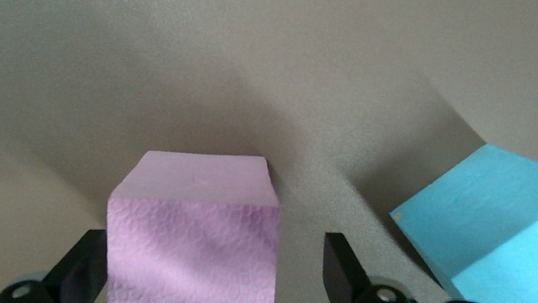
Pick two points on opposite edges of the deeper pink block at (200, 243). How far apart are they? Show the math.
True size ≈ 5.6 cm
Edge pixels: (108, 243), (277, 243)
Size in the image = 277 - 108 = 169 px
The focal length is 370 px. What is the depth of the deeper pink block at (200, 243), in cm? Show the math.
Depth = focal length × true size / size in the image = 370 × 5.6 / 169 = 12.3 cm
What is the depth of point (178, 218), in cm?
12.2
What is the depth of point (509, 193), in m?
0.152
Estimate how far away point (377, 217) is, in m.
0.193
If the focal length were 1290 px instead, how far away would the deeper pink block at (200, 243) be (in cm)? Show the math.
Depth = focal length × true size / size in the image = 1290 × 5.6 / 169 = 42.7 cm
